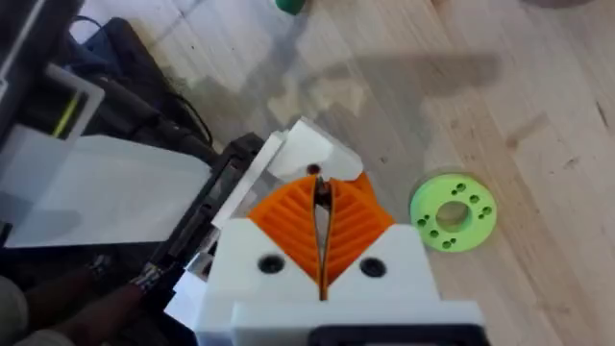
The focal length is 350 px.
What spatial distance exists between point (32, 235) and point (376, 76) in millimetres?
320

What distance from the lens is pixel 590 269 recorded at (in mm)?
398

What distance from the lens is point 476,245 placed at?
1.288 feet

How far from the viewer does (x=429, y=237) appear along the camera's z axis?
39.8cm

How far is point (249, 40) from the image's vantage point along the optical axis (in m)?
0.39

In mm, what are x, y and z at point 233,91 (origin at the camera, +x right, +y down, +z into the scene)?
(-89, -88, 404)

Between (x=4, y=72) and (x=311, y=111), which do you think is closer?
(x=4, y=72)

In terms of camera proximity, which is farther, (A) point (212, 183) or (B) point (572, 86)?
(B) point (572, 86)

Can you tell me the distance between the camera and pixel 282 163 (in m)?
0.23

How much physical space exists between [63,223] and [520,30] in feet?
1.32

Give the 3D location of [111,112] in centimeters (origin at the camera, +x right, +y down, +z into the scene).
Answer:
(-13.1, -3.6, 23.0)

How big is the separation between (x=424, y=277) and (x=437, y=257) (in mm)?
332

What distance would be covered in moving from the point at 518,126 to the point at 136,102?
36.0 cm

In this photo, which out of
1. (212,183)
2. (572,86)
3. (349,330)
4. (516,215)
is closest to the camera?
(349,330)

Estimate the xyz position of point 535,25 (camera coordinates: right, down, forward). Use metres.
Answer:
(0.218, -0.139, 0.341)

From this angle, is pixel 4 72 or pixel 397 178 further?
pixel 397 178

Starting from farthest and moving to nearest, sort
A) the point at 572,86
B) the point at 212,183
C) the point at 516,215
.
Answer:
the point at 516,215, the point at 572,86, the point at 212,183

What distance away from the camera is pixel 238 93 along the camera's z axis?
40.4 cm

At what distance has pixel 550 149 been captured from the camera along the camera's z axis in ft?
1.21

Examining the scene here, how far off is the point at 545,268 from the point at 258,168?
37.4 centimetres

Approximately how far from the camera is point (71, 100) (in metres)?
0.13

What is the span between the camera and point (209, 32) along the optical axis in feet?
1.28

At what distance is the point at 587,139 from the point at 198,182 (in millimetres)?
385
